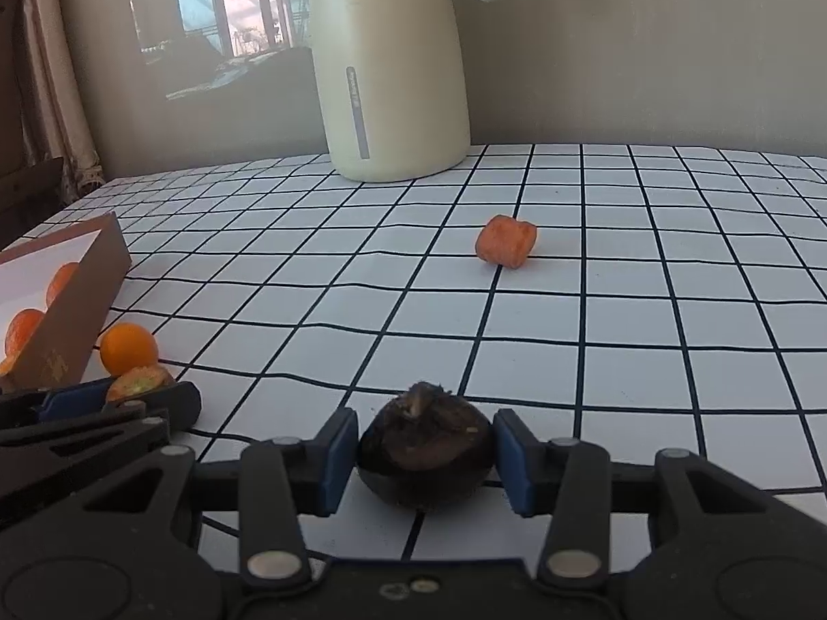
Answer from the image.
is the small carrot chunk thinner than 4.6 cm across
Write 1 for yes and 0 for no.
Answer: 1
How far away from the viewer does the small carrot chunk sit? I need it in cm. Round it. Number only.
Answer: 27
